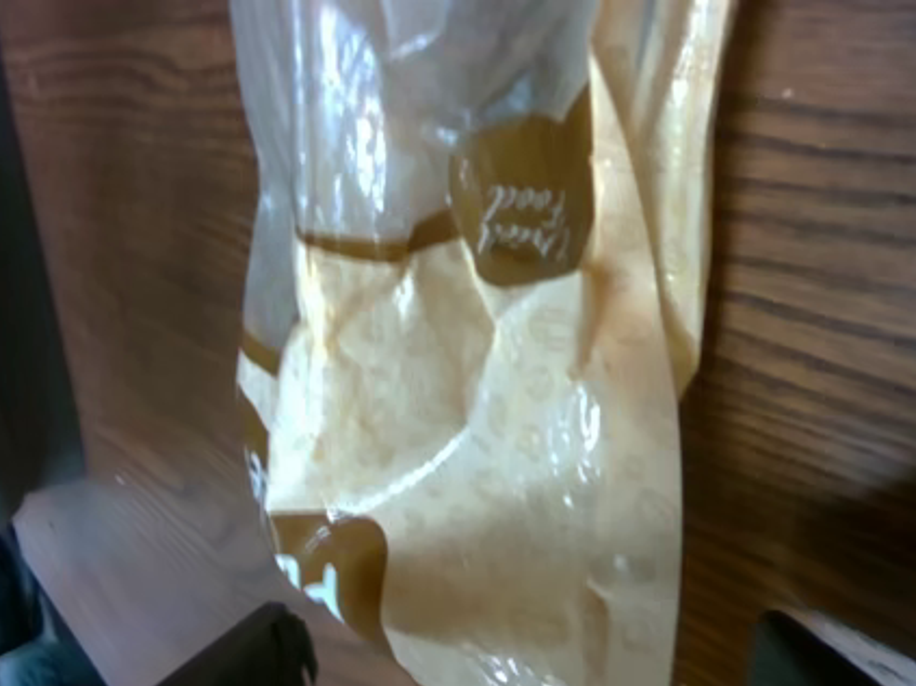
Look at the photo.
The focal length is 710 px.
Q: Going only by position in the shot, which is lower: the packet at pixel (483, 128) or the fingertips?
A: The fingertips are lower in the shot.
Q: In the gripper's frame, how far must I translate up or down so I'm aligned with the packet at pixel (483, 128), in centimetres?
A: The gripper should go 6.4cm up.
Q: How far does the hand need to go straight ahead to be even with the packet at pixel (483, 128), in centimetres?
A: Around 1.6cm forward.
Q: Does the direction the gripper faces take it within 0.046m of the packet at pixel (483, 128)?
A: nope
